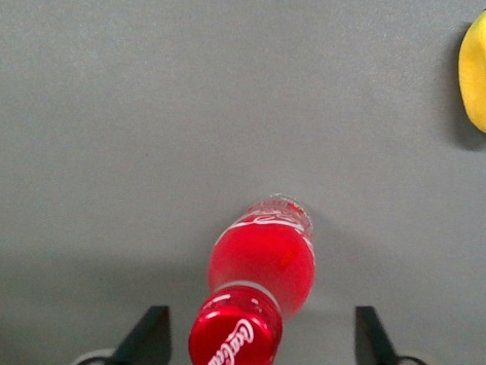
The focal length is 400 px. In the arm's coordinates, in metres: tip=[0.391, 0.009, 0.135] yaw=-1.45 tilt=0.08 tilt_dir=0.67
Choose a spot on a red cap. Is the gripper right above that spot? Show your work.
Red cap: pixel (235, 337)
Where the gripper would land: (257, 320)
Offset right in the image ≈ -0.001 m
Offset up in the image ≈ 0.012 m, ignoring height (the point only appears below the landing spot because of the viewpoint)
Image right, in the arm's axes = (cos(yaw), sin(yaw)) = (cos(-1.45), sin(-1.45)) = (0.121, -0.993)
Image up, in the arm's axes = (-sin(yaw), cos(yaw)) = (0.993, 0.121)
Move = offset right * image right + offset up * image up = -0.001 * (0.121, -0.993) + 0.012 * (0.993, 0.121) = (0.012, 0.002) m
Goal = tip + move = (0.391, 0.009) + (0.012, 0.002) = (0.403, 0.011) m
Length of the move = sqrt(0.012^2 + 0.002^2) = 0.012 m
Lined up (within 0.02 m)? 0.012 < 0.02, so yes
